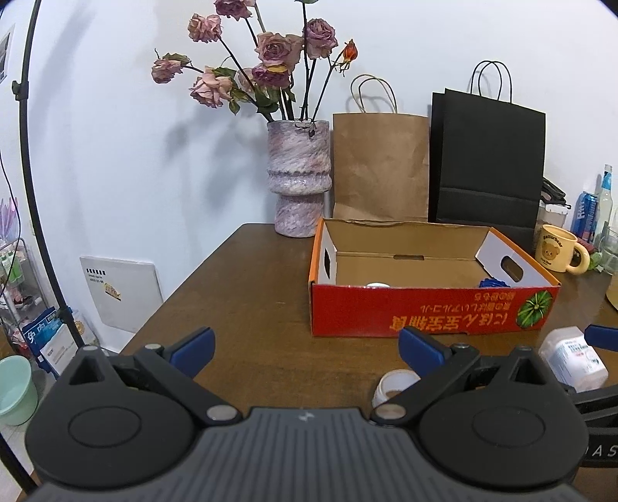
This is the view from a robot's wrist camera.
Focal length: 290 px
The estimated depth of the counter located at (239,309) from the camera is 36.9 cm.
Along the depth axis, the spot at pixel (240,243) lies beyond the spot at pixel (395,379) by 34.8 cm.
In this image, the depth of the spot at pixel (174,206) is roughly 74.6 cm.
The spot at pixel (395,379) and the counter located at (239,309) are 22.1 cm apart.
